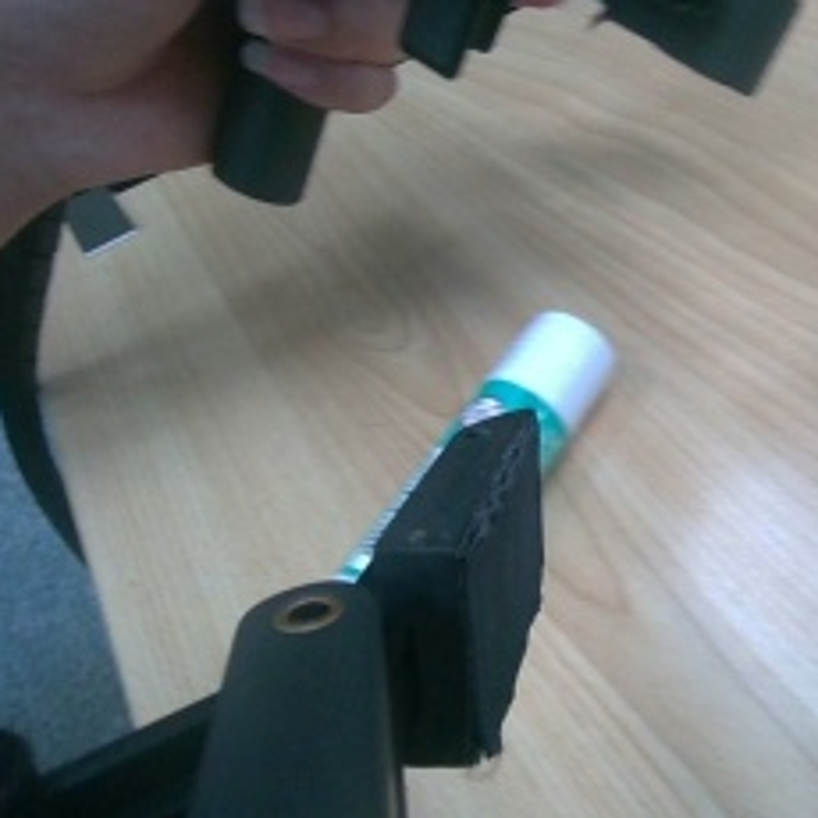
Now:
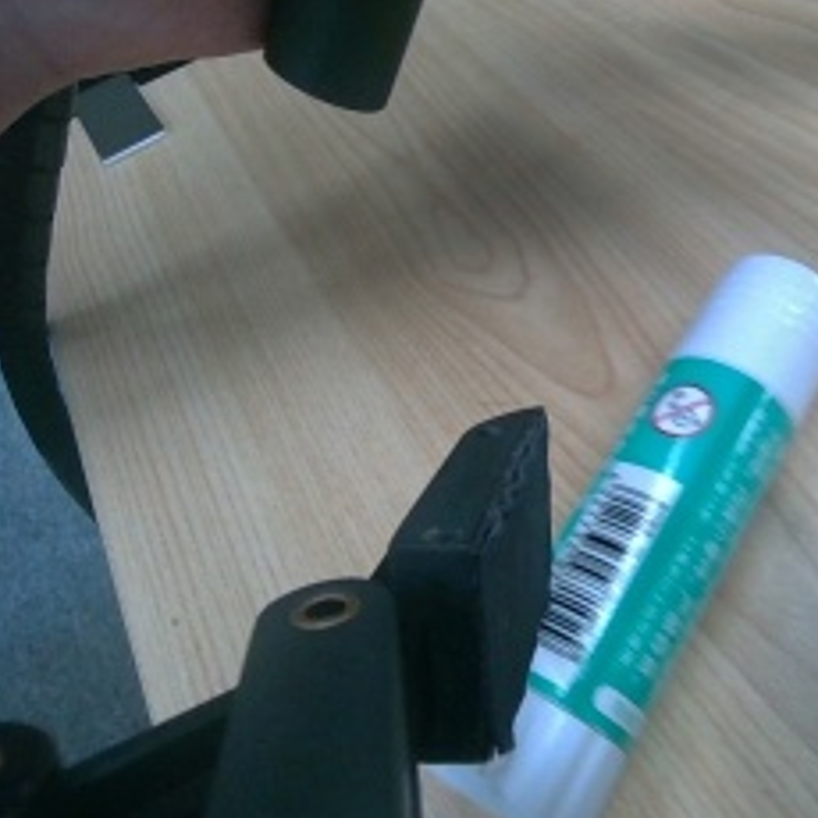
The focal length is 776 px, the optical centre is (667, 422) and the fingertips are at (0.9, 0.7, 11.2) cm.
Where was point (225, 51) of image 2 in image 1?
[183, 166]
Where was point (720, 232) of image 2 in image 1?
[551, 298]
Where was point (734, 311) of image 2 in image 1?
[530, 350]
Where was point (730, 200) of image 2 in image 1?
[562, 275]
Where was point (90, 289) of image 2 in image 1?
[74, 355]
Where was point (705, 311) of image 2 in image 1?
[511, 349]
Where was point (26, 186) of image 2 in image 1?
[28, 268]
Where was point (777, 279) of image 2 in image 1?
[559, 328]
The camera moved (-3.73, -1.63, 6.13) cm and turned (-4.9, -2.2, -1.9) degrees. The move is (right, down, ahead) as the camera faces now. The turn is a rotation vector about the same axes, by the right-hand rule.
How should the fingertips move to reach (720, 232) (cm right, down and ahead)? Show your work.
In image 1: (551, 298)
Lens distortion: small
With the camera's turn undone = (551, 298) rotated by (4.9, 2.2, 1.9) degrees = (585, 226)
Disparity in x = 585 − 720 = -135 px
Pixels from centre = 585 − 667 = -82 px
Depth = (focal length × move right − pixels from centre × move ahead) / disparity = (776 × (-3.73) − (-82) × 6.13) / (-135) = (-2894.48 − (-502.66)) / (-135) = -2391.82 / (-135) = 17.7 cm
Right of the camera = (x − centre x) × depth / focal length = (720 − 667) × 17.7 / 776 = 1.2 cm
Down from the camera = (y − centre y) × depth / focal length = (232 − 422) × 17.7 / 776 = -4.3 cm
Offset = (right, down, depth) − fingertips = (1.2, -4.3, 17.7) − (0.9, 0.7, 11.2) = (0.3, -5.0, 6.5) cm
Between the fingers? no
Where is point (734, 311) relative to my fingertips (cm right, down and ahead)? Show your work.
In image 1: (530, 350)
Lens distortion: small
With the camera's turn undone = (530, 350) rotated by (4.9, 2.2, 1.9) degrees = (563, 279)
Disparity in x = 563 − 734 = -171 px
Pixels from centre = 563 − 667 = -104 px
Depth = (focal length × move right − pixels from centre × move ahead) / disparity = (776 × (-3.73) − (-104) × 6.13) / (-171) = (-2894.48 − (-637.52)) / (-171) = -2256.96 / (-171) = 13.2 cm
Right of the camera = (x − centre x) × depth / focal length = (734 − 667) × 13.2 / 776 = 1.1 cm
Down from the camera = (y − centre y) × depth / focal length = (311 − 422) × 13.2 / 776 = -1.9 cm
Offset = (right, down, depth) − fingertips = (1.1, -1.9, 13.2) − (0.9, 0.7, 11.2) = (0.2, -2.6, 2.0) cm
Between the fingers? no
